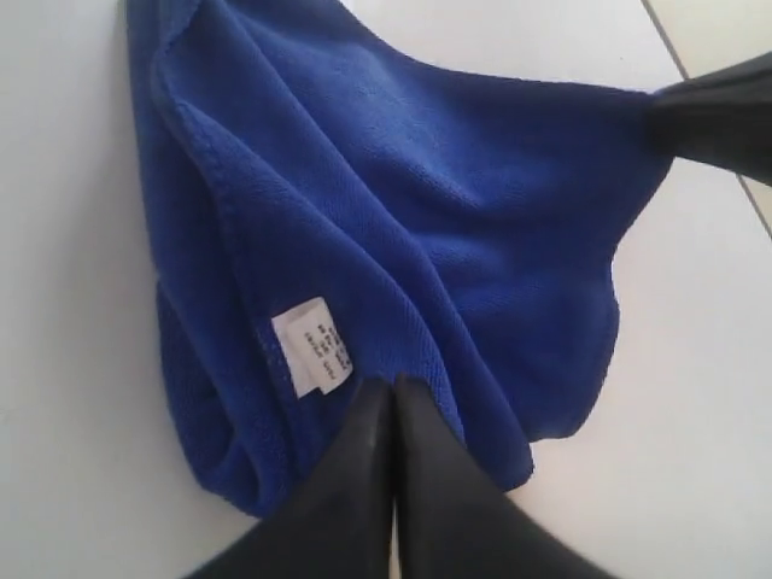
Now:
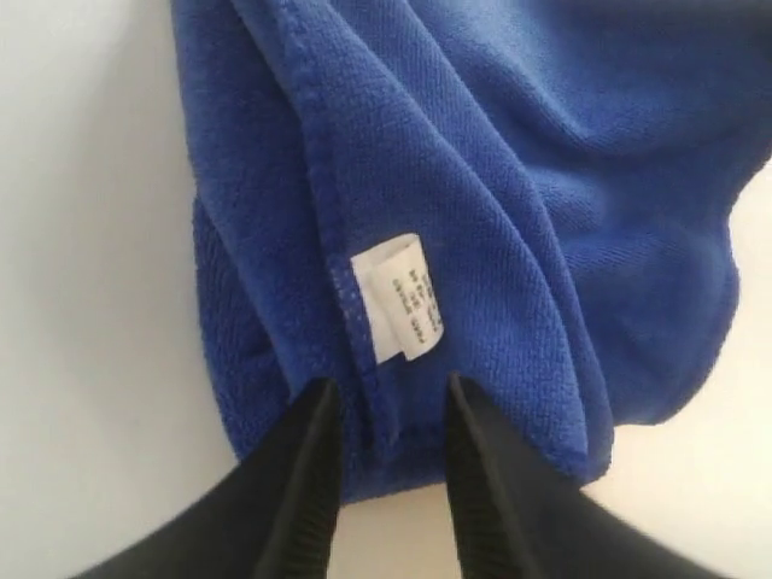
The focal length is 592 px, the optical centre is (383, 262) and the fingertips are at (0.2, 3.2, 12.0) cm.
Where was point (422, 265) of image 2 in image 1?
[329, 320]
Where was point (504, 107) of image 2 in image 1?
[405, 192]
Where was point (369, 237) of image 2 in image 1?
[284, 302]
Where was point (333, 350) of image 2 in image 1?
[260, 389]
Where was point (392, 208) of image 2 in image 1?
[300, 279]
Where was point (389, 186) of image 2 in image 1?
[294, 263]
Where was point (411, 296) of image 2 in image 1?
[321, 344]
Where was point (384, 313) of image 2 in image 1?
[299, 358]
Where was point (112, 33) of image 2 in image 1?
[98, 152]
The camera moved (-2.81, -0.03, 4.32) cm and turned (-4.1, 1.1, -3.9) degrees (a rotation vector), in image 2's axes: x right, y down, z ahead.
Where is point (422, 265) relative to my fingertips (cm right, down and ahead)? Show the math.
Same point in image 1: (329, 320)
Lens distortion: small
Without the rotation = (329, 320) rotated by (4.1, -1.1, 3.9) degrees = (315, 273)
Disparity in x = 315 − 422 = -107 px
Pixels from centre = 315 − 383 = -68 px
Depth = (focal length × move right − pixels from centre × move ahead) ÷ disparity = (592 × (-2.81) − (-68) × 4.32) ÷ (-107) = (-1663.52 − (-293.76)) ÷ (-107) = -1369.76 ÷ (-107) = 12.8 cm
Right of the camera = (x − centre x) × depth ÷ focal length = (422 − 383) × 12.8 ÷ 592 = 0.8 cm
Down from the camera = (y − centre y) × depth ÷ focal length = (265 − 262) × 12.8 ÷ 592 = 0.1 cm
Offset = (right, down, depth) − fingertips = (0.8, 0.1, 12.8) − (0.2, 3.2, 12.0) = (0.6, -3.1, 0.8) cm
If I closed now, would that point be between the fingertips? no
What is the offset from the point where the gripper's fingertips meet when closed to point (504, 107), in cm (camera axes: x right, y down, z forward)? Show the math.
Same point in image 1: (405, 192)
Lens distortion: small
Without the rotation = (405, 192) rotated by (4.1, -1.1, 3.9) degrees = (400, 150)
Disparity in x = 400 − 504 = -104 px
Pixels from centre = 400 − 383 = 17 px
Depth = (focal length × move right − pixels from centre × move ahead) ÷ disparity = (592 × (-2.81) − 17 × 4.32) ÷ (-104) = (-1663.52 − 73.44) ÷ (-104) = -1736.96 ÷ (-104) = 16.7 cm
Right of the camera = (x − centre x) × depth ÷ focal length = (504 − 383) × 16.7 ÷ 592 = 3.4 cm
Down from the camera = (y − centre y) × depth ÷ focal length = (107 − 262) × 16.7 ÷ 592 = -4.4 cm
Offset = (right, down, depth) − fingertips = (3.4, -4.4, 16.7) − (0.2, 3.2, 12.0) = (3.2, -7.6, 4.7) cm
If I closed now, would that point be between the fingertips? no
